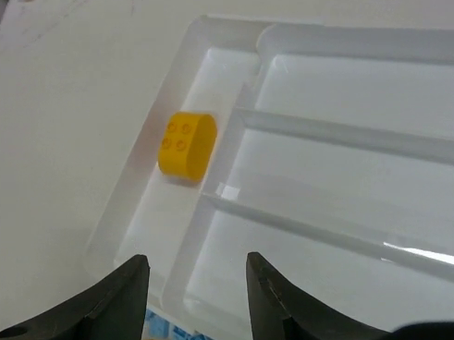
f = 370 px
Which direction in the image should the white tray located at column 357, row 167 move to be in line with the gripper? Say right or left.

Left.

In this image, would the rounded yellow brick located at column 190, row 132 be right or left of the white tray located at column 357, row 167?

Left.

